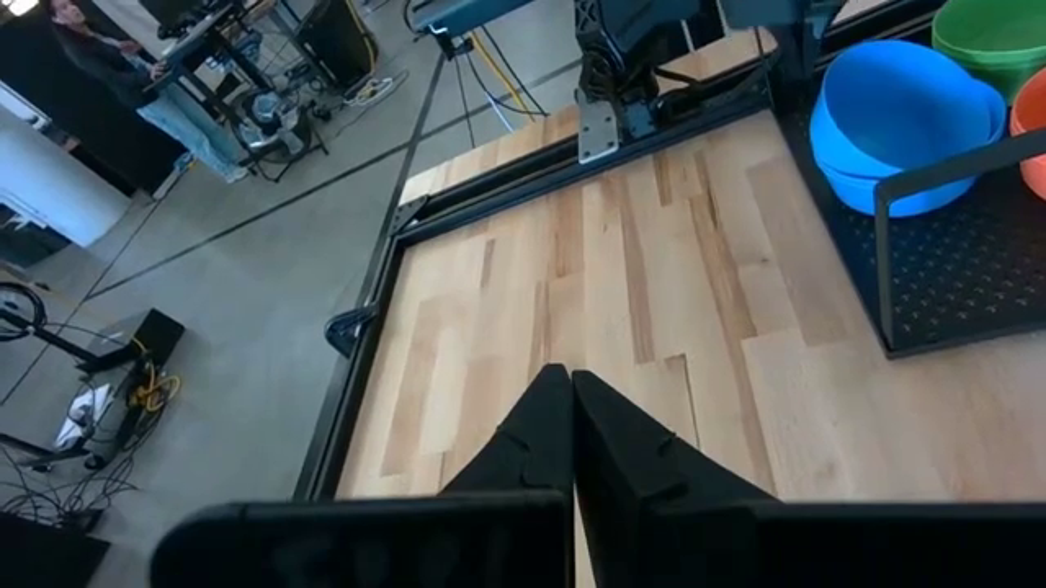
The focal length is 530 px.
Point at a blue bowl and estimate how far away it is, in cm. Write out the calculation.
Pixel: (899, 120)
Endpoints: (812, 126), (971, 84)
Apparent span = √((971 - 812)² + (126 - 84)²) = 164 px
True span ≈ 11.8 cm
Distance = focal length × true span / apparent span = 530 × 11.8 / 164 = 38.1 cm
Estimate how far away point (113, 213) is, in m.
4.90
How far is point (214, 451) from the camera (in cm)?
229.1
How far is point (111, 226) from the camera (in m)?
5.27
